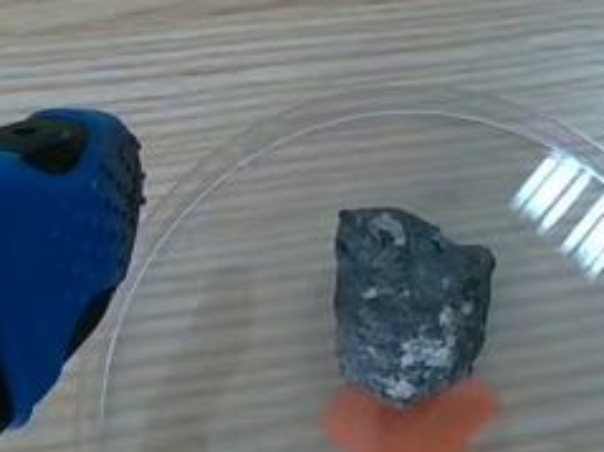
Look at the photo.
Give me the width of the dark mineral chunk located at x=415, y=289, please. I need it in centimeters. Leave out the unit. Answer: 2.2
